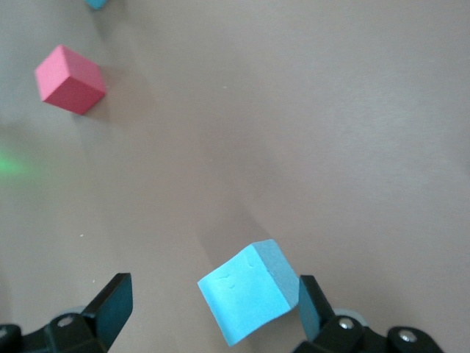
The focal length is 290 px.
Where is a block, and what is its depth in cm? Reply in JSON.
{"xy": [70, 84], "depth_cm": 38.1}
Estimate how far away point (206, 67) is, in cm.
35.0
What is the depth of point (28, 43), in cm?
53.8
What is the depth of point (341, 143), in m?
0.269
